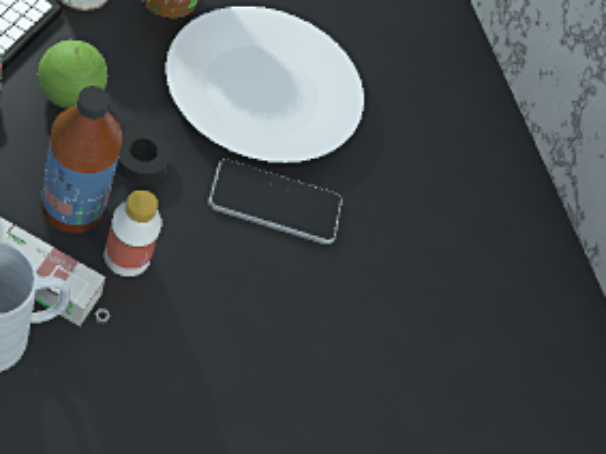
Distance (the plate located at (264, 84), the phone located at (275, 202)): 174 millimetres
the plate located at (264, 84) distance to camera: 1288 millimetres
the spot at (215, 35) z distance from camera: 1299 millimetres
the spot at (472, 448) to the spot at (215, 35) straight line: 558 millimetres
depth at the phone located at (275, 202): 1191 millimetres
the spot at (95, 174)–the spot at (303, 101) distance: 347 millimetres
the spot at (367, 362) distance from lens: 1124 millimetres
